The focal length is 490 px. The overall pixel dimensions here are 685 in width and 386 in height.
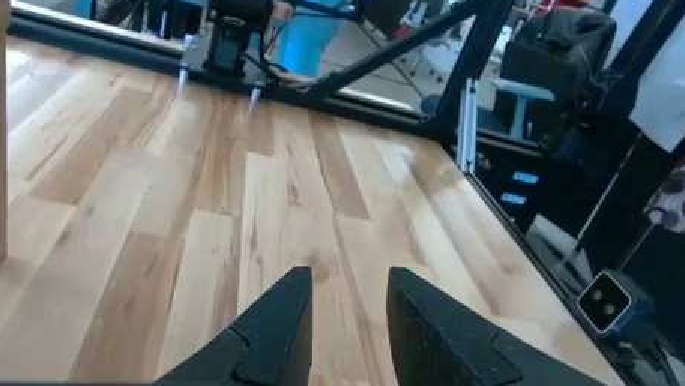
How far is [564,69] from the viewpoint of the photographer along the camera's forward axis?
2073mm

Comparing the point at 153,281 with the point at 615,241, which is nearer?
the point at 153,281

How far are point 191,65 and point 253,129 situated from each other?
0.172 metres

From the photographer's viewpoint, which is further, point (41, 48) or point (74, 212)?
point (41, 48)

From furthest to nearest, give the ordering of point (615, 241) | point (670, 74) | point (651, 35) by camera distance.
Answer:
point (615, 241), point (670, 74), point (651, 35)

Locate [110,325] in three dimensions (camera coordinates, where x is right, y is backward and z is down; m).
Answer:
(-0.142, -0.285, 0.081)

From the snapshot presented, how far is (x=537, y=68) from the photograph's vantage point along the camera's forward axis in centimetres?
218.0

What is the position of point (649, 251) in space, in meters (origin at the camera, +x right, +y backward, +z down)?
(1.335, -2.191, 0.257)

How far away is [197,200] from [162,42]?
0.447 m

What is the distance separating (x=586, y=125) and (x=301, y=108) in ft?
1.629

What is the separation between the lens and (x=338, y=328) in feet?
1.146

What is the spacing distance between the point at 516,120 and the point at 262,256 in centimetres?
197.4

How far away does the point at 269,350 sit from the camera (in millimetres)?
65

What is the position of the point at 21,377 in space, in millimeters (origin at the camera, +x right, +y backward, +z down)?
(-166, -237, 96)

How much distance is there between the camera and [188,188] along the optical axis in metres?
0.448

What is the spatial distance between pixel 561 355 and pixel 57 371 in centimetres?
37.1

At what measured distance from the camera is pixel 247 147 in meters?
0.571

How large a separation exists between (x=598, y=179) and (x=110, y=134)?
8.391 feet

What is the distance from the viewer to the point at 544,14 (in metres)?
2.326

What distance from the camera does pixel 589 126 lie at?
86.6 cm

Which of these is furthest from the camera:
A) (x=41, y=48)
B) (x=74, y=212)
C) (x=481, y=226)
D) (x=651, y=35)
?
(x=651, y=35)

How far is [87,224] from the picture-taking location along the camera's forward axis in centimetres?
35.9

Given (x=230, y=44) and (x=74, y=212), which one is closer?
(x=74, y=212)
